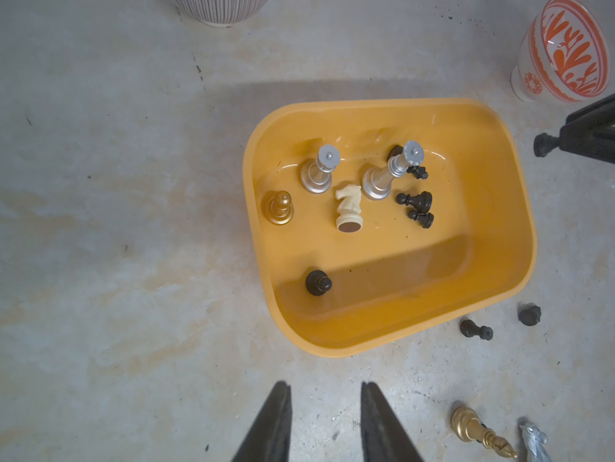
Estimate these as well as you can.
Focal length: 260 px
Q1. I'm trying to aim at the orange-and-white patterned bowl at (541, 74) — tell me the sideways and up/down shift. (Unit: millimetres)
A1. It needs 248 millimetres right and 114 millimetres up.

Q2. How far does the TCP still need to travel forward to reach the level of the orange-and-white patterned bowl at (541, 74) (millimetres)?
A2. About 270 millimetres along the axis.

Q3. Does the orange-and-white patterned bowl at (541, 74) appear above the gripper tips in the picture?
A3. Yes.

